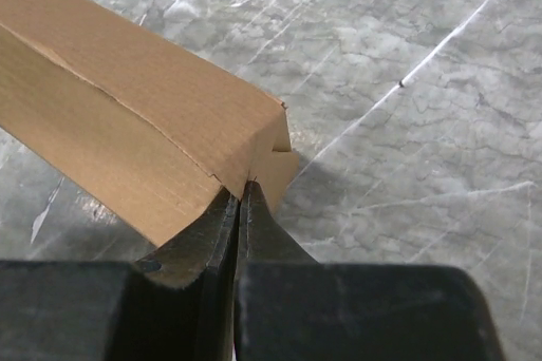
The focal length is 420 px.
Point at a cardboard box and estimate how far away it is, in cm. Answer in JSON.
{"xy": [87, 121], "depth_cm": 15.8}
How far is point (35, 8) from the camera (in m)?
0.149
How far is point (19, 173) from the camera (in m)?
0.288
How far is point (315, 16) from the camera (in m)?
0.257
